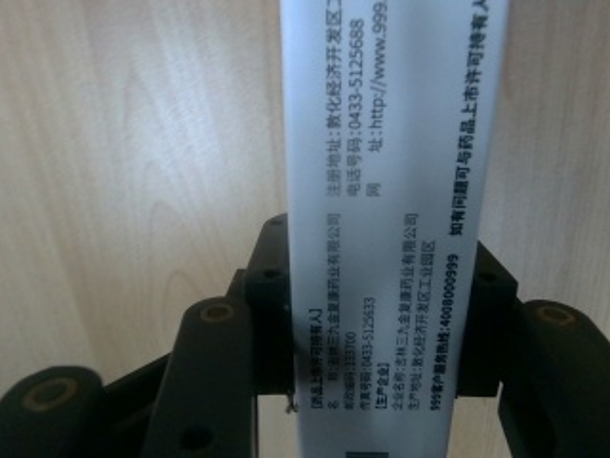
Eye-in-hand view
Input: Find the distance between the spot at (195, 205) and the camera. Tell me briefly.
Output: The estimated depth of the spot at (195, 205) from the camera is 161mm.
Input: Find the distance between the spot at (75, 35) and the camera. Tell me briefly.
Output: The estimated depth of the spot at (75, 35) from the camera is 140mm.
Input: Find the distance between the spot at (597, 138) and the camera. Tell me briefly.
Output: The estimated depth of the spot at (597, 138) from the camera is 145mm.
Input: Find the distance between the spot at (391, 271) and the camera. Tell me briefly.
Output: The estimated depth of the spot at (391, 271) from the camera is 70mm.
Input: Find the distance between the spot at (578, 191) and the camera. Tell me briefly.
Output: The estimated depth of the spot at (578, 191) from the camera is 153mm.
